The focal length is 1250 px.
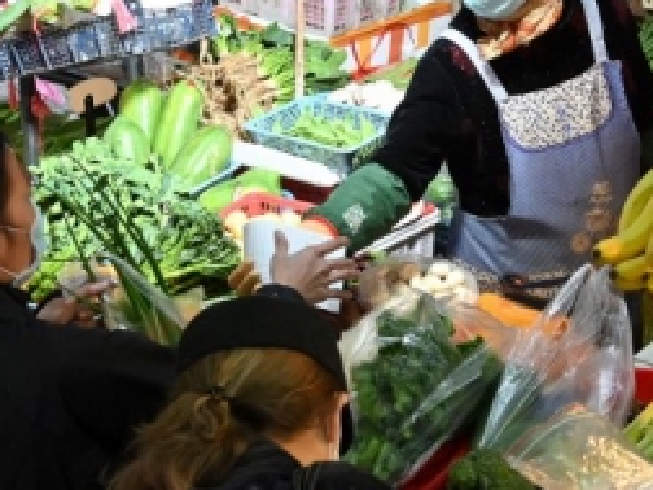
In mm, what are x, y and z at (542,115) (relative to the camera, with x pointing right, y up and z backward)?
(599, 358, -3412)

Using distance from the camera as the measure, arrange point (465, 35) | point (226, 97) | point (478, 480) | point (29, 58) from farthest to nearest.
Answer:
point (226, 97) → point (29, 58) → point (465, 35) → point (478, 480)

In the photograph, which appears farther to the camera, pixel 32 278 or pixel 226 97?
pixel 226 97

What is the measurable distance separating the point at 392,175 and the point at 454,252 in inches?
23.7

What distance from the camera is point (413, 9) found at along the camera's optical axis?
6707 mm

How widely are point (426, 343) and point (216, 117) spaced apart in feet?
12.7

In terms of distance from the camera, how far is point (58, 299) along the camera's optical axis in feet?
9.89

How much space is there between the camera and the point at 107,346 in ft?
7.25

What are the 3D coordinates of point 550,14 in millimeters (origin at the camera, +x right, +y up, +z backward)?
(620, 637, -3401)

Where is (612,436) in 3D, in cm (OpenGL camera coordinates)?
(53, -35, -228)

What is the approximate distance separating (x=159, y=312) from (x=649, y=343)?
1215mm

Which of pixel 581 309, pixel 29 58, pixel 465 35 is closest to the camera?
pixel 581 309

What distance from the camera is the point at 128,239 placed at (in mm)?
3835

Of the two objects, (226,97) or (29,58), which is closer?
(29,58)

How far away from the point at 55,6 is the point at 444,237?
2050 mm

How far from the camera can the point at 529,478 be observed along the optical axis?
2.18 m

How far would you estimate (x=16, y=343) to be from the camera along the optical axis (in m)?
2.20

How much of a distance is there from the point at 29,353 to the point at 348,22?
4285 mm

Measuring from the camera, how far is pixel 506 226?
11.9ft

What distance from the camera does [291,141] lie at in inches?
213

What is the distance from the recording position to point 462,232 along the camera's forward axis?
3747mm

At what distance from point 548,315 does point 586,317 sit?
81mm
